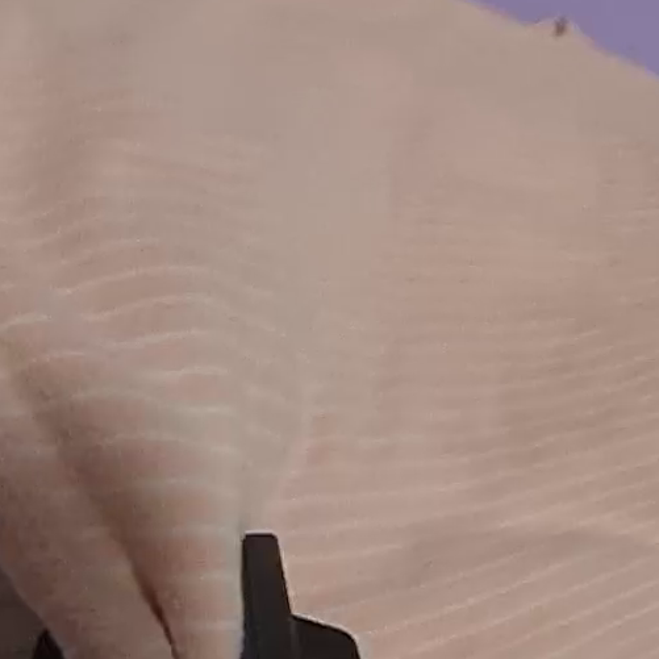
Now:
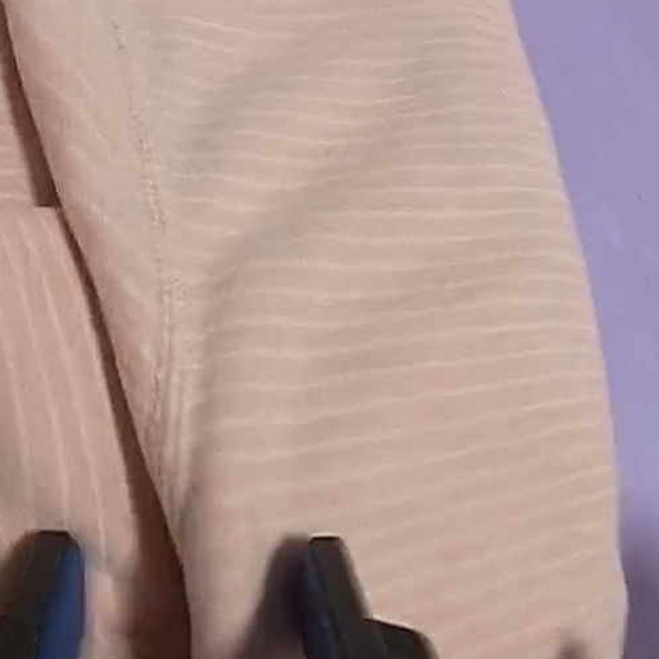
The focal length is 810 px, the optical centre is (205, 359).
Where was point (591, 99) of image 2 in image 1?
[642, 62]
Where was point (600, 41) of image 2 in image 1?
[651, 18]
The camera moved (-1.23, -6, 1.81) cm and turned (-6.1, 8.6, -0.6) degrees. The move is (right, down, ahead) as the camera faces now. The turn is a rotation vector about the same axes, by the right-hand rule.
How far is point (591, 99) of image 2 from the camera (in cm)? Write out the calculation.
Match in image 1: (642, 62)
Lens distortion: too large to triangulate
Depth by eye ≈ 32.5 cm
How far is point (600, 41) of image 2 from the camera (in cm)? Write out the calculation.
Match in image 1: (651, 18)
Lens distortion: too large to triangulate
Depth by eye ≈ 35.3 cm
